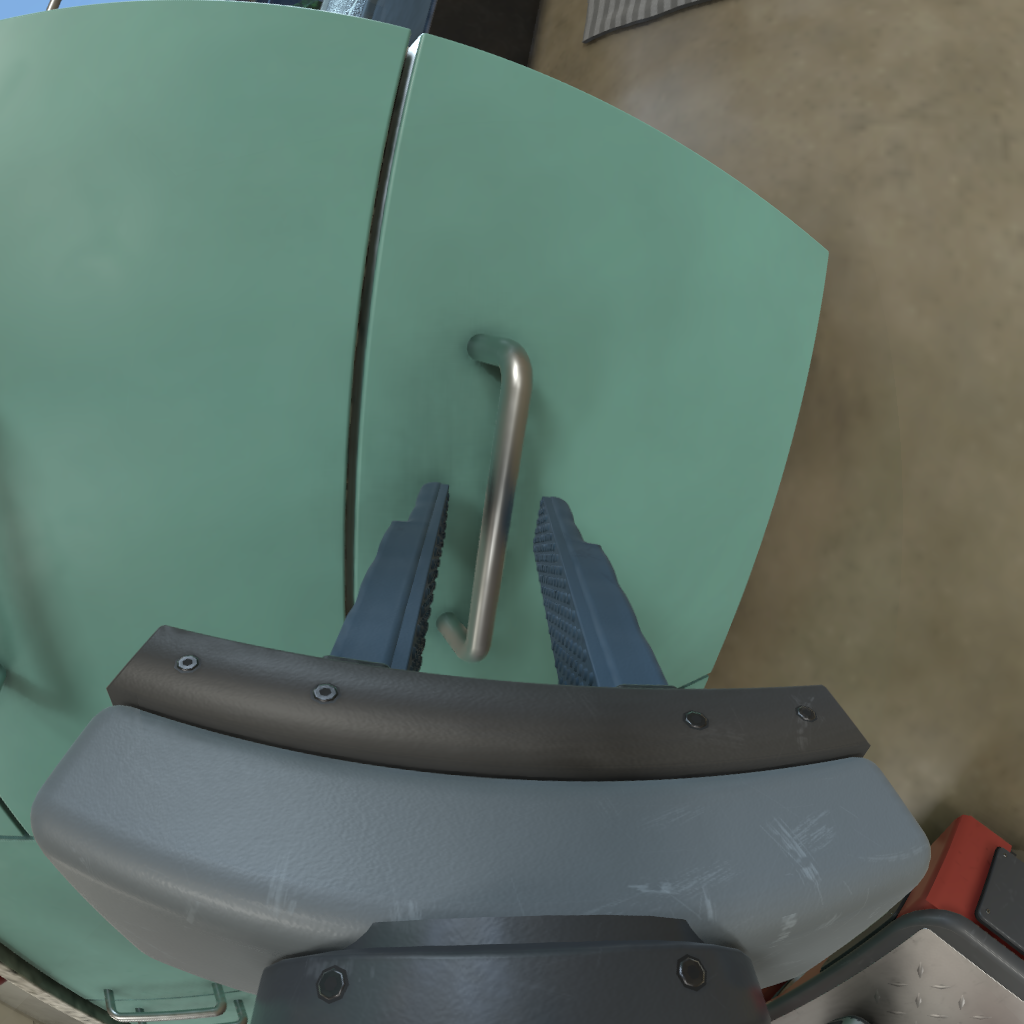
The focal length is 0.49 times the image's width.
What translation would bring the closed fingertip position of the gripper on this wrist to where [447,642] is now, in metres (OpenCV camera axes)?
(-0.024, 0.064, 0.037)

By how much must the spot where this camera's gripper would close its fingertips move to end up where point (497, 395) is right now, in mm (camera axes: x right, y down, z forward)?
(2, -55, 13)

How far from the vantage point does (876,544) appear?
1.308 feet

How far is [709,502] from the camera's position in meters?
0.341

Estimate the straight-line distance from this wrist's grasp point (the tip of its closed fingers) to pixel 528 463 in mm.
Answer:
48

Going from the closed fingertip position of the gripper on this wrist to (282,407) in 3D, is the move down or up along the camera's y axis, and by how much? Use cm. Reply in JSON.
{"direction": "up", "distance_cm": 4.2}

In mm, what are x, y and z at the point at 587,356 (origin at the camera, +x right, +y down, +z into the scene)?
(38, -77, 238)

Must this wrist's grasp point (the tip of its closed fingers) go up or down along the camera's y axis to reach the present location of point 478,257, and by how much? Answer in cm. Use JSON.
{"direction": "up", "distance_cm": 10.9}

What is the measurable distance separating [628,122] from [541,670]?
1.073ft

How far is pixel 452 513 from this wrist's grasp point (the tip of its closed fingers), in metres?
0.032

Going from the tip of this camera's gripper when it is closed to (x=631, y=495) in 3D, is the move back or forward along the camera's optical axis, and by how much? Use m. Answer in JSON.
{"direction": "forward", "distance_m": 0.085}

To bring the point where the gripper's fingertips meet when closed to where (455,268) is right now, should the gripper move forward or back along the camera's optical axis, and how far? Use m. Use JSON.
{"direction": "back", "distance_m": 0.021}

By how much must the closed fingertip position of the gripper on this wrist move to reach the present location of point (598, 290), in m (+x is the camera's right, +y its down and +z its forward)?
(0.051, -0.111, 0.018)

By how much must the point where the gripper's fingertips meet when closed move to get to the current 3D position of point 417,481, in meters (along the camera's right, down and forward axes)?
(-0.034, -0.015, 0.009)

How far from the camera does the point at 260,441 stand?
0.175 metres

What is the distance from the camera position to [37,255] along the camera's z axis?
10.0 cm

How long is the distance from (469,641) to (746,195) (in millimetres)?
314

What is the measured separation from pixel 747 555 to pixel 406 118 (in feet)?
1.333

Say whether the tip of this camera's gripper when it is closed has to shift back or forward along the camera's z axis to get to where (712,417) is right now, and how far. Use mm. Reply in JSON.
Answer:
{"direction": "forward", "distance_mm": 99}

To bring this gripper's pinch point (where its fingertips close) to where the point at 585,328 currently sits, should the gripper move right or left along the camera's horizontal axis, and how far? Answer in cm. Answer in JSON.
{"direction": "right", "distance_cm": 4.4}
